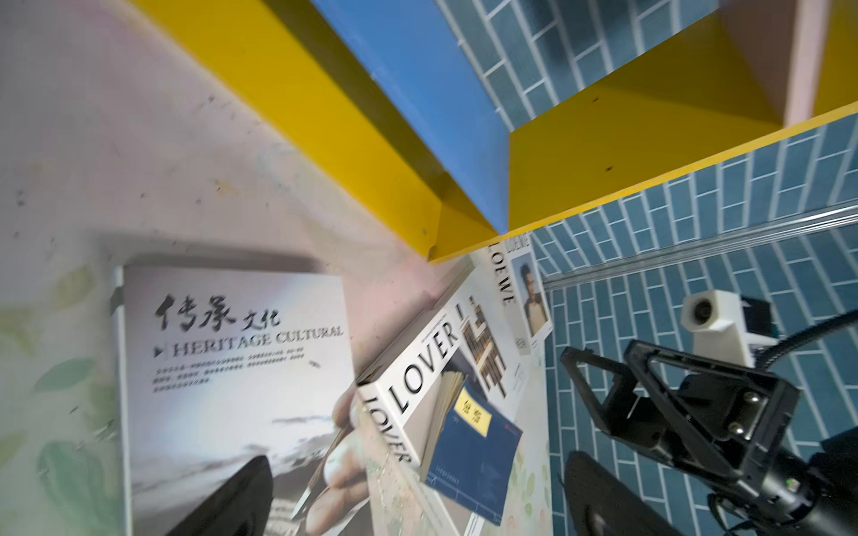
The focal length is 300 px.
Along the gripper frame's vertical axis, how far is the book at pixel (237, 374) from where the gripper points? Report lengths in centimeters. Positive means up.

-6.5

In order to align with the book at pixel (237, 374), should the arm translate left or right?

left

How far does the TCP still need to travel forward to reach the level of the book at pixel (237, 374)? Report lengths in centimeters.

11.6

